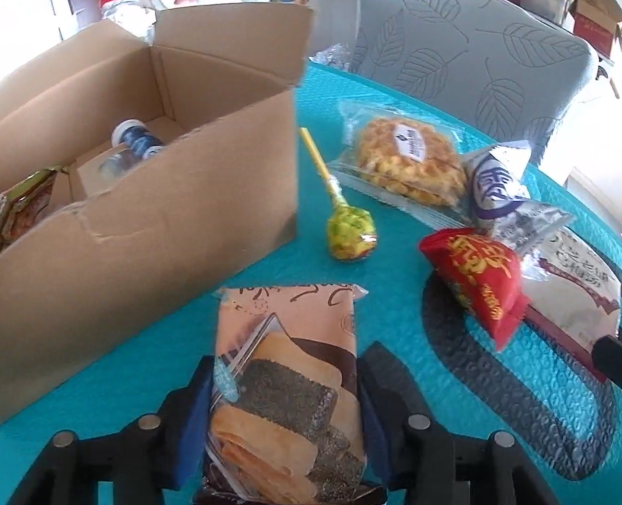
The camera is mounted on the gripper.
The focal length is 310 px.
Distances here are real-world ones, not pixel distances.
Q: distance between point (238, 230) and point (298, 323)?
51 millimeters
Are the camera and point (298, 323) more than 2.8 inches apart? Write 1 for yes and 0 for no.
1
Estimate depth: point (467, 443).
65 millimeters
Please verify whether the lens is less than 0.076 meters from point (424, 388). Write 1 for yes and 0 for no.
0
